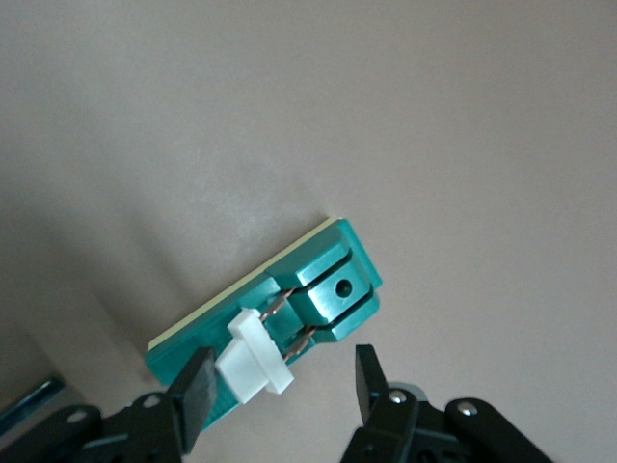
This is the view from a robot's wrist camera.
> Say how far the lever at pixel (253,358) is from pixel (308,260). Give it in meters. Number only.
0.049
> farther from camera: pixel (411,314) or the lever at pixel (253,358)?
pixel (411,314)
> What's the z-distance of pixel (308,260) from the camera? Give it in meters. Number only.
0.171
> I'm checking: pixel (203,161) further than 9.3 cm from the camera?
yes
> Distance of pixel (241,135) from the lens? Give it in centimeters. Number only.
20.4
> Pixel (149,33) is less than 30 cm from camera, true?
yes
